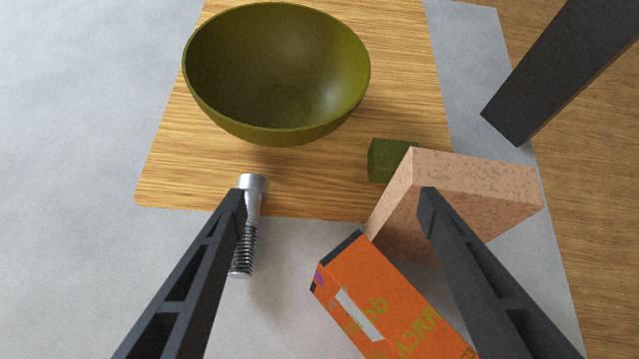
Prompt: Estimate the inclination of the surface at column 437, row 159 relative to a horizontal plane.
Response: about 0°

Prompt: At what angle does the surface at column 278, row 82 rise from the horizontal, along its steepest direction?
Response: about 9°

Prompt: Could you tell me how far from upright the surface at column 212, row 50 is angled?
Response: about 20°

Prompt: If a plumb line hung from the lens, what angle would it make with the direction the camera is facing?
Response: about 30°

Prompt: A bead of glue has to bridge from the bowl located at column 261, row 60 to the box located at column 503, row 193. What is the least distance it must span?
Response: about 3 inches

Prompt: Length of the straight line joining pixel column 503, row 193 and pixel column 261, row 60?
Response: about 12 inches

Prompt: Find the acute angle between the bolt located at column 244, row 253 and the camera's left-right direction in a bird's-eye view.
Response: about 89°

